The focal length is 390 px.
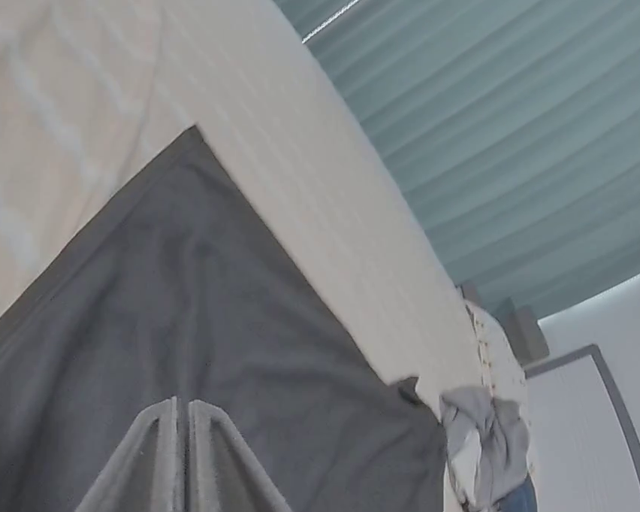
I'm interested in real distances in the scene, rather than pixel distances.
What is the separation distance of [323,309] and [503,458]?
1.673 feet

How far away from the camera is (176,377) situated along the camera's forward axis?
0.693ft

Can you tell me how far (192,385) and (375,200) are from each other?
771 mm

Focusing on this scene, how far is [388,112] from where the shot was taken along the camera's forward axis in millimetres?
1582

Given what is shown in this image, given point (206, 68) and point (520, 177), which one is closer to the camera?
point (206, 68)

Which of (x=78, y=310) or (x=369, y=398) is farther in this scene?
(x=369, y=398)

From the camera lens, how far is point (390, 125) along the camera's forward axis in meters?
1.607

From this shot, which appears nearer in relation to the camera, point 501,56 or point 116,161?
point 116,161

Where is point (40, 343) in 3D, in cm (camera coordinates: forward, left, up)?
(14.4, 12.2, -4.4)

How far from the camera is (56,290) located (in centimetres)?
15.9

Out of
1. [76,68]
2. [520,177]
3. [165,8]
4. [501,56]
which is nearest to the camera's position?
[76,68]

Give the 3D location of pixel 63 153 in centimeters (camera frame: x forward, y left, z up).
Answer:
(19.8, 15.4, 6.2)

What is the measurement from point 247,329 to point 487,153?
62.68 inches

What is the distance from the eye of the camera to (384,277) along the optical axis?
710 millimetres

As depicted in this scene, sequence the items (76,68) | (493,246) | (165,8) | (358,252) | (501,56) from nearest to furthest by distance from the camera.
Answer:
(76,68)
(165,8)
(358,252)
(501,56)
(493,246)

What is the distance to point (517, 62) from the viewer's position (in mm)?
1421

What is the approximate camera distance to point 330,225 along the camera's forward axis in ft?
1.858

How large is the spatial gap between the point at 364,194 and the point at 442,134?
0.910m

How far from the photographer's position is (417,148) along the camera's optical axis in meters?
1.642

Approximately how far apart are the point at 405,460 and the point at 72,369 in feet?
1.443

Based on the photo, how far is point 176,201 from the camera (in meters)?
0.271

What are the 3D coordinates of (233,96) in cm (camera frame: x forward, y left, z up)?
(46.4, 10.2, 20.2)

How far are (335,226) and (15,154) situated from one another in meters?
0.459
